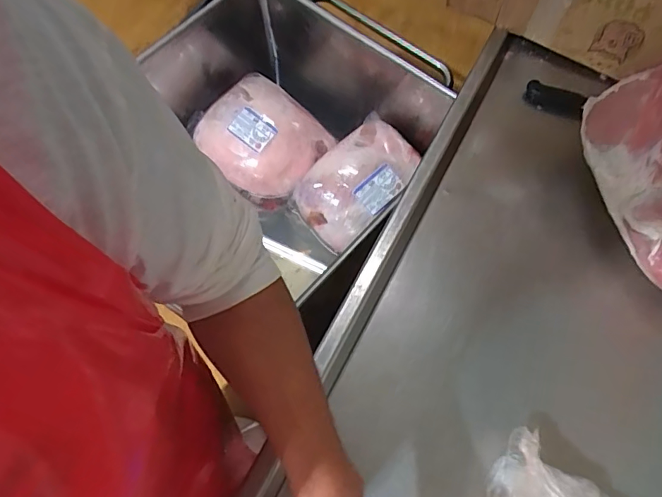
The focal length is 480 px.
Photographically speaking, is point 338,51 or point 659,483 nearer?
point 659,483

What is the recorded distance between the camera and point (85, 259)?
175 millimetres

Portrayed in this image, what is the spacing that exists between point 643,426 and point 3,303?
2.489ft

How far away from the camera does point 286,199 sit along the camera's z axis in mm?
1174

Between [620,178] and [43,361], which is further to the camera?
[620,178]

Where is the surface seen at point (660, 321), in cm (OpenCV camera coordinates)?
(47.2, 10.4, 67.3)

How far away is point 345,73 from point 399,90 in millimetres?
233

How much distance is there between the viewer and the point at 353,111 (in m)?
1.329

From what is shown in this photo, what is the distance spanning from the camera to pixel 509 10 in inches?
32.16

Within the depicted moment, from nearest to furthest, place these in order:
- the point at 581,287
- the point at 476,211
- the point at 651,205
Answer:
the point at 651,205, the point at 581,287, the point at 476,211

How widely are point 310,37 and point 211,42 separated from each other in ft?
1.015

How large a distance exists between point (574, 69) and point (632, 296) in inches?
16.04

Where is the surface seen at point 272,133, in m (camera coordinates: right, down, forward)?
(-0.139, -0.275, 1.137)

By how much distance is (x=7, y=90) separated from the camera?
0.615ft

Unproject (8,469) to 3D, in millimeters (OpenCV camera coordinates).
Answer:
(-119, 82, 183)

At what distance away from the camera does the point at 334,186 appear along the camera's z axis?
3.541 feet

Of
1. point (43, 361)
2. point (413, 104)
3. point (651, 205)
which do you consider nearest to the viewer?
point (43, 361)

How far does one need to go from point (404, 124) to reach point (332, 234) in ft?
1.154

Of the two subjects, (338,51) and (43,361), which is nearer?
(43,361)

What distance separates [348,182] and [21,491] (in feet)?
3.036

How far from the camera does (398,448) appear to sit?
1.969 feet

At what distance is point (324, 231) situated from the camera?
1.102 meters

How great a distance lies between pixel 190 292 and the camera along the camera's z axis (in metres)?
0.369
